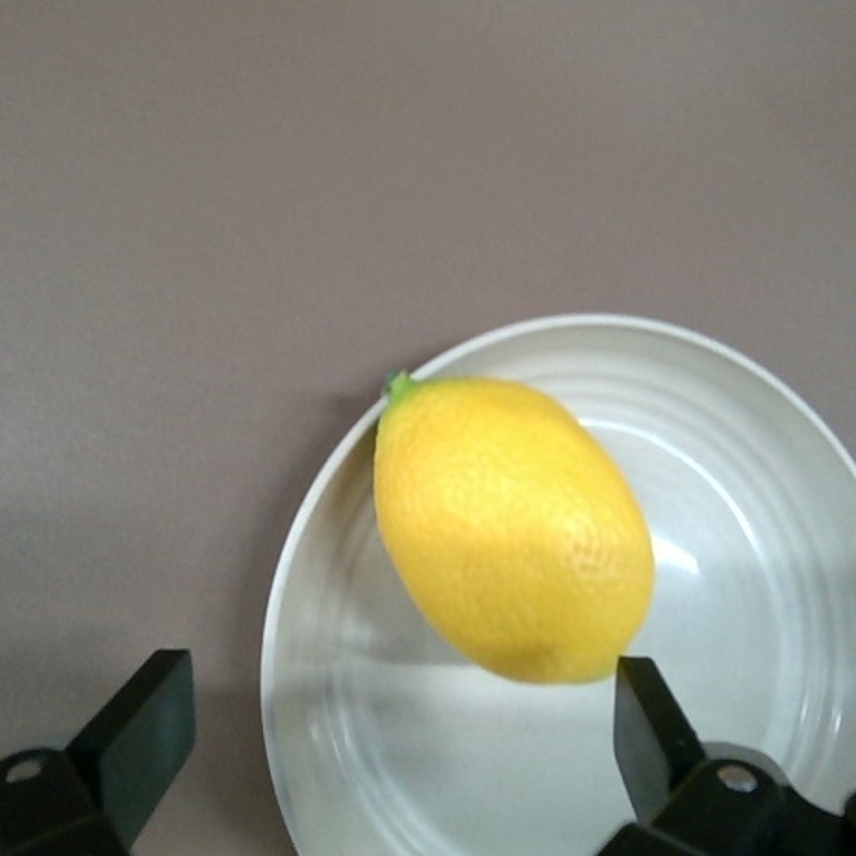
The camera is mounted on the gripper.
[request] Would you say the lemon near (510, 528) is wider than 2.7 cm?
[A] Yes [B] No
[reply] A
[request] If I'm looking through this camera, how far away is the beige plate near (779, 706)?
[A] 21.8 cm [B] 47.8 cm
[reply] A
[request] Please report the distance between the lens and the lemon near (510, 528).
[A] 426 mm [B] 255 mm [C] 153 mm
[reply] C
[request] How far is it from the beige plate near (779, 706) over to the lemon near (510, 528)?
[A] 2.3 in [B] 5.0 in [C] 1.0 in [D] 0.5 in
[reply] B
